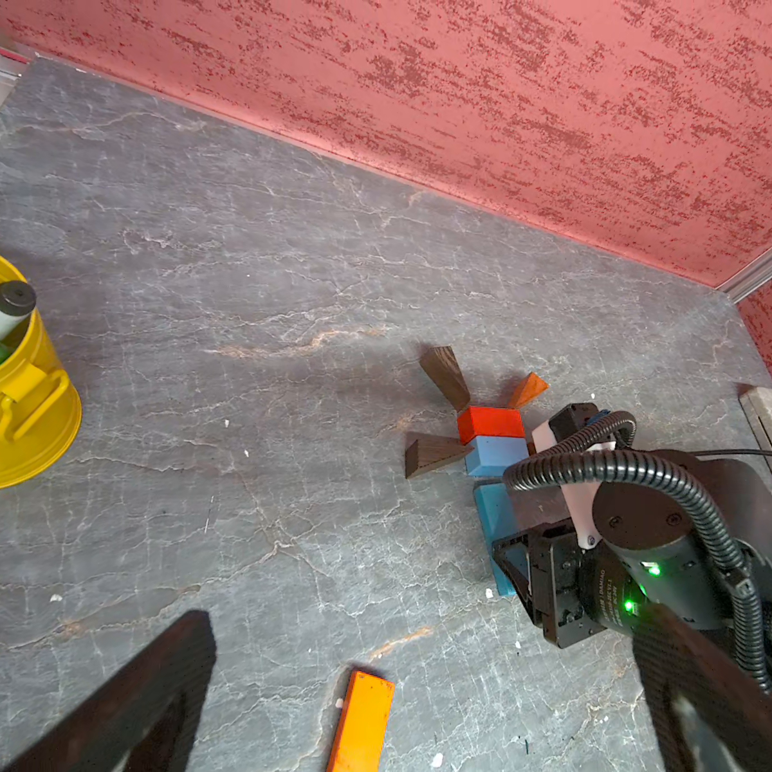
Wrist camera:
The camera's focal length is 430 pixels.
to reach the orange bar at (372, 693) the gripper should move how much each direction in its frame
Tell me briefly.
To get to the orange bar at (372, 693): 0.036 metres left, 0.220 metres down and 0.111 metres forward.
